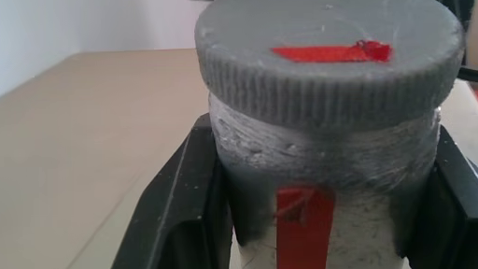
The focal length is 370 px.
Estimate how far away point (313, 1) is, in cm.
7.2
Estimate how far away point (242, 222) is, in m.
0.075
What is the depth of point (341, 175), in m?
0.059
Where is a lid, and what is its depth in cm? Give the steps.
Location: (330, 61)
Edge pixels: (197, 50), (462, 50)
Apparent span = 462 - 197 = 265 px
Physical span ~ 4.3 cm
Depth = focal length * physical span / apparent span = 370 * 4.3 / 265 = 6.0 cm
